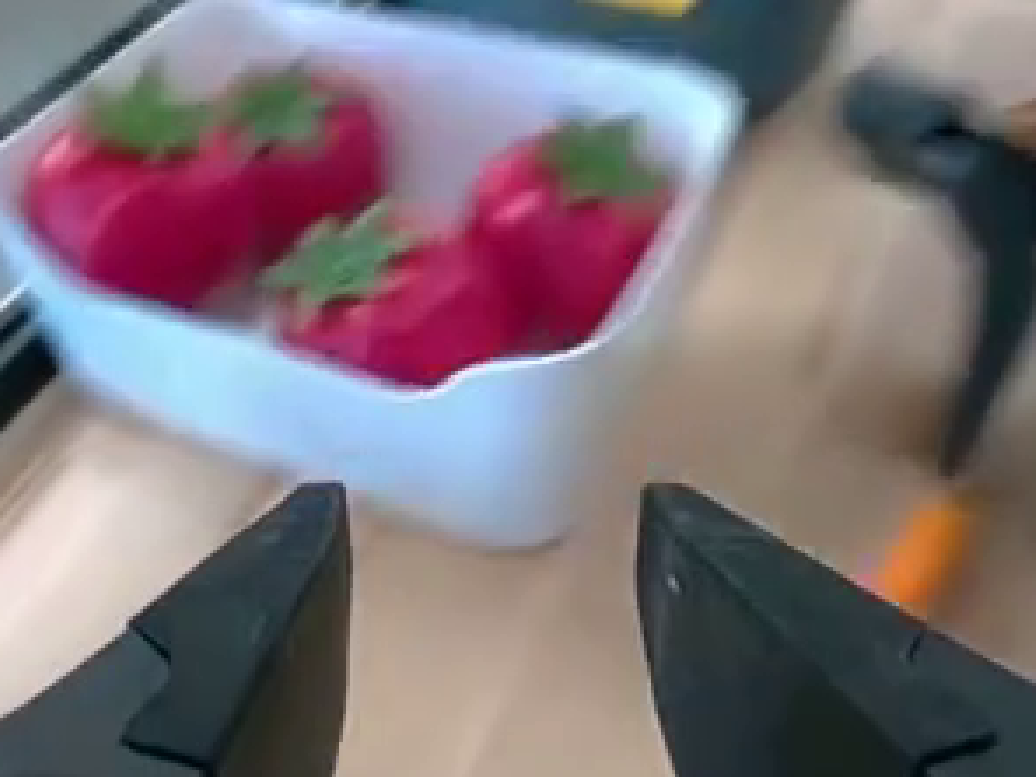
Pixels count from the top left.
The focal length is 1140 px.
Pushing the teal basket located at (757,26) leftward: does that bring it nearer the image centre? Yes.
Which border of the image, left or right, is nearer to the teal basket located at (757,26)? Right.
